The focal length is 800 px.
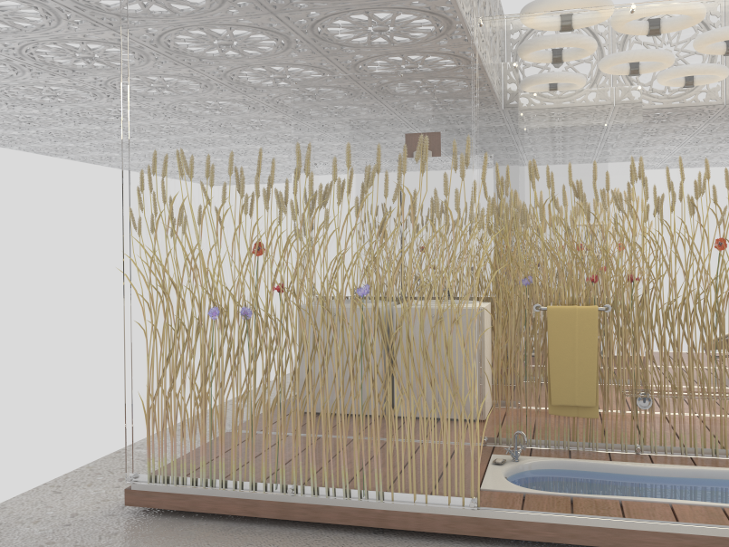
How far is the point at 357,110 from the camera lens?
3793 millimetres

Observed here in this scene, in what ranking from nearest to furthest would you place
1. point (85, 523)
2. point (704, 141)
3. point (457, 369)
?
point (457, 369), point (85, 523), point (704, 141)

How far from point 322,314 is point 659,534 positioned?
177 centimetres

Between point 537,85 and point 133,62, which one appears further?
point 537,85

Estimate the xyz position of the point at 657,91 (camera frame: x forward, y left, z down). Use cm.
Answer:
(466, -167, -105)

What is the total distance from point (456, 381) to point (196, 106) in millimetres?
1863

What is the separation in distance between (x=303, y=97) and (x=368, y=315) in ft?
3.59

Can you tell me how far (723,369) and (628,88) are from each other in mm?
1680

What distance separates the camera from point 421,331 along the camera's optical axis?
3751 millimetres

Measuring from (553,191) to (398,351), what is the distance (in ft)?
5.41

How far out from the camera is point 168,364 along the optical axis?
4.06m

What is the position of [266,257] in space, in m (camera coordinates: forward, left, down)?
(3.92, 0.48, -0.08)

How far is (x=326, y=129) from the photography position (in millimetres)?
3830

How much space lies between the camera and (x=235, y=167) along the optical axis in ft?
13.0

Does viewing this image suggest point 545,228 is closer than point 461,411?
No

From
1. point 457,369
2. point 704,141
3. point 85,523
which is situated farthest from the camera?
point 704,141

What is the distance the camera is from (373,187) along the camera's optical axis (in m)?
3.78

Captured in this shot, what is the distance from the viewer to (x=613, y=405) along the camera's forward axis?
188 inches

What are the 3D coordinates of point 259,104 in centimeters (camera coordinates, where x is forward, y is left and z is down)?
(391, 52, -83)

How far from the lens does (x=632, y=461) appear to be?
4594mm

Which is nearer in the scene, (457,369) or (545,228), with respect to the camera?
(457,369)

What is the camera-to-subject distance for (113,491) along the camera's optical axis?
458 centimetres

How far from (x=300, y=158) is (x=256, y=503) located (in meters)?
1.71
